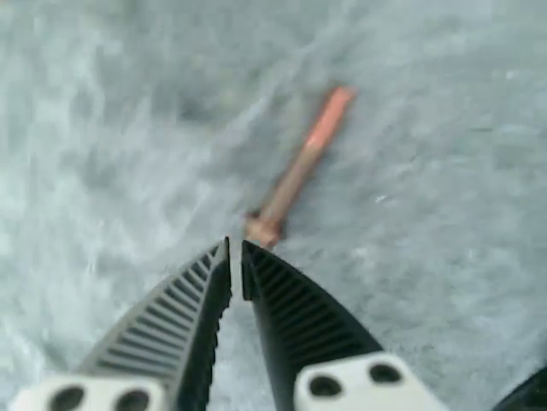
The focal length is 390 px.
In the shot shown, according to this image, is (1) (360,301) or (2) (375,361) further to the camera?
(1) (360,301)

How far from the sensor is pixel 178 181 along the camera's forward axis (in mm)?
162

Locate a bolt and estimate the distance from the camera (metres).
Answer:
[300, 167], 0.157 metres

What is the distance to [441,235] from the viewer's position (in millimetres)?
164

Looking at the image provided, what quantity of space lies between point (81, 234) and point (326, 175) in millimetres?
111

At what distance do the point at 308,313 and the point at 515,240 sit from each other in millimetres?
116

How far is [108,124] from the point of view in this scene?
15.6 centimetres

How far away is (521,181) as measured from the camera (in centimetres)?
15.5

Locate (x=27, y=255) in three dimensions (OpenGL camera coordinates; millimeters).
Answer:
(-111, -21, -176)

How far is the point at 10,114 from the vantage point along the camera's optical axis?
0.513 ft

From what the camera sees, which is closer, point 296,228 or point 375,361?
point 375,361

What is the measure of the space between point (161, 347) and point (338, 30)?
123mm

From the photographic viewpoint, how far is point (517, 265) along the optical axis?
0.166m

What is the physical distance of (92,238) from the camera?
0.172 meters

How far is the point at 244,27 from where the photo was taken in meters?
0.145

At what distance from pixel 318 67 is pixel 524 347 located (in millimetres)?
156

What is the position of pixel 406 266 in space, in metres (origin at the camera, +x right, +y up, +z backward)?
(0.059, -0.025, -0.169)
